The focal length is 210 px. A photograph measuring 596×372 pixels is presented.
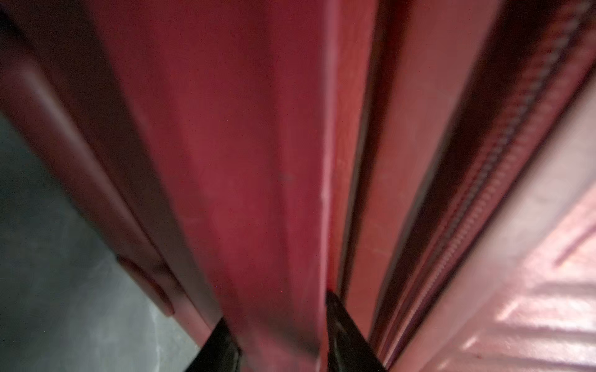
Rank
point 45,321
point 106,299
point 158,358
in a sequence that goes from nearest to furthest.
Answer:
point 45,321 < point 106,299 < point 158,358

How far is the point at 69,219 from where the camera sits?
0.255 ft

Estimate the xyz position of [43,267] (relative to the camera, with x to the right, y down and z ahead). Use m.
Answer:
(-0.084, 0.026, 0.071)

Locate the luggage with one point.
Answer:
[258,145]

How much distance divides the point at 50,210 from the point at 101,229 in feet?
0.054

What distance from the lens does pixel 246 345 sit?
0.079 metres

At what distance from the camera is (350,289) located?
0.091m

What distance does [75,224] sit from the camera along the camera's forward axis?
7.9 cm

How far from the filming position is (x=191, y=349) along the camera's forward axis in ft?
0.444

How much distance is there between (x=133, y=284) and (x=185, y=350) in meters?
0.061

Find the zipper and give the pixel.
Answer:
(503, 154)

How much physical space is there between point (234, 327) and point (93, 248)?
0.223 feet

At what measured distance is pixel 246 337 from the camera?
0.077m

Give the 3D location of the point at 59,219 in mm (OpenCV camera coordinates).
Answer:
(-83, 10, 74)

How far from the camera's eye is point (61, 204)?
7.5 centimetres

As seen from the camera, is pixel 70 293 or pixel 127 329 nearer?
pixel 70 293

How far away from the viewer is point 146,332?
4.46 inches

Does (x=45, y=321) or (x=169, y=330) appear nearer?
(x=45, y=321)
